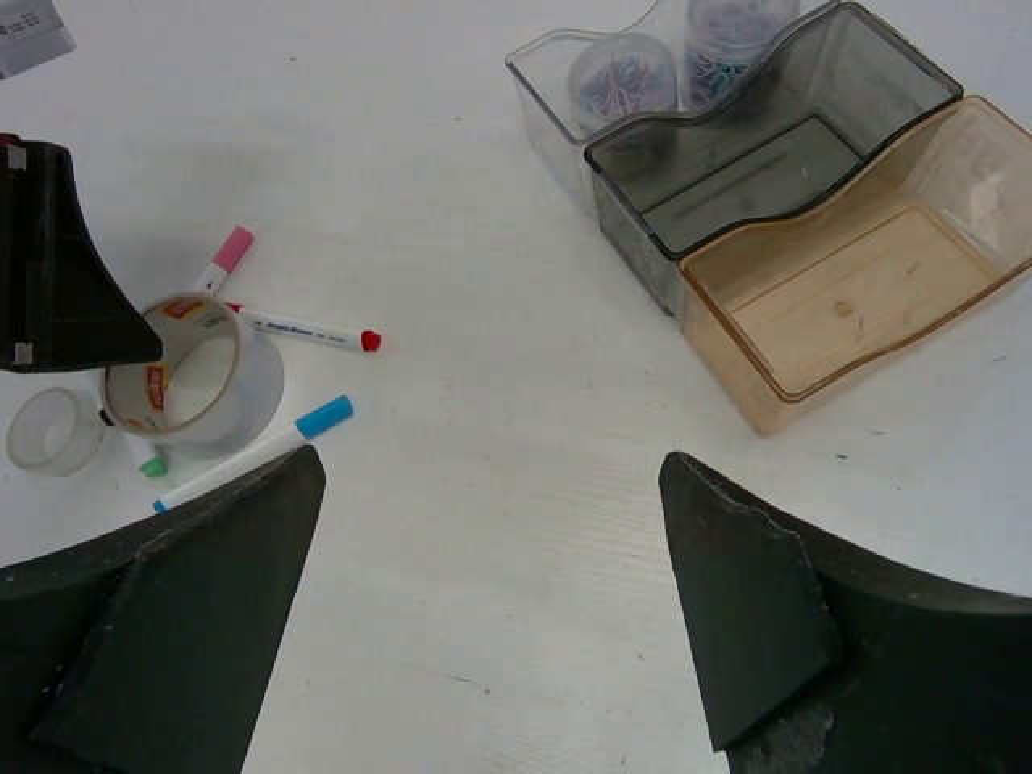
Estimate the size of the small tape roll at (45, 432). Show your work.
Actual size: about 5.6 cm
Opposite edges: (49, 476), (63, 387)
Size in pixels = sqrt((63 - 49)^2 + (476 - 387)^2) = 90 px
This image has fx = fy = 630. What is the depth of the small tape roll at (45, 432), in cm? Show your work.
Depth = focal length * actual size / size in pixels = 630 * 5.6 / 90 = 39.2 cm
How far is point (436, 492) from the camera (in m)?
0.332
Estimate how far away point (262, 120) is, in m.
0.454
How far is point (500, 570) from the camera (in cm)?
31.2
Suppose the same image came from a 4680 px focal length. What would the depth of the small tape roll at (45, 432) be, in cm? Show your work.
Depth = focal length * actual size / size in pixels = 4680 * 5.6 / 90 = 291.2 cm
